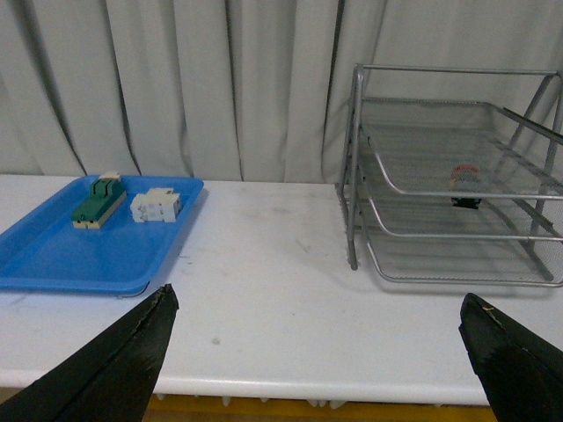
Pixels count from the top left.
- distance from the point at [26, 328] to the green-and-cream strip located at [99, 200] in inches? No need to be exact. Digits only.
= 11
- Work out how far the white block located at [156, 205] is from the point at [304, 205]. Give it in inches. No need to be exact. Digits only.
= 11
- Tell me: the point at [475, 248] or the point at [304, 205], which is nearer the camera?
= point at [475, 248]
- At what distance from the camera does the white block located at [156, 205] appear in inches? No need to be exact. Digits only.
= 24
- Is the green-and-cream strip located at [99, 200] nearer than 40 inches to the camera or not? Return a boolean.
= true
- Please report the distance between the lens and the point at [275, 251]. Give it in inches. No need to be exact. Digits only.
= 22
